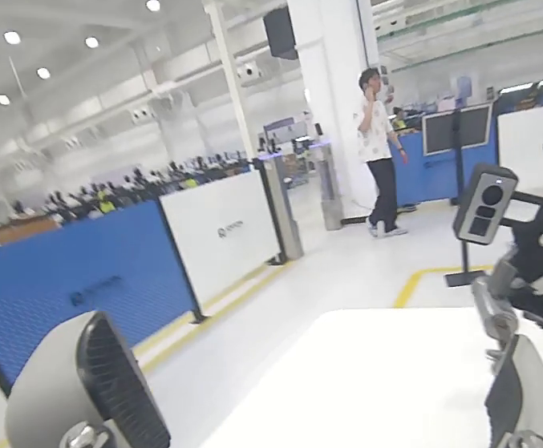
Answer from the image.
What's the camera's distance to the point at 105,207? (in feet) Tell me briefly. 10.2 ft from the camera.
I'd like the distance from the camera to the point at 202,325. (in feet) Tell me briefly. Roughly 10.8 ft from the viewpoint.
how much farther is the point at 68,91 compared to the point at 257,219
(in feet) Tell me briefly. Estimated 8.4 ft.
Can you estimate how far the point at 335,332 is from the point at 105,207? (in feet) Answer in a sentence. It's about 8.9 ft.
